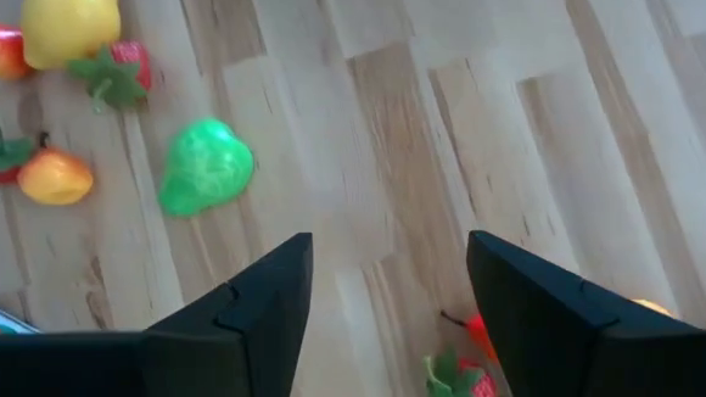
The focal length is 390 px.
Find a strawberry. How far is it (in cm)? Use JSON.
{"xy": [115, 73], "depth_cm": 21.3}
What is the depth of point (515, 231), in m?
0.223
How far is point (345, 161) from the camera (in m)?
0.231
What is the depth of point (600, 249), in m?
0.220
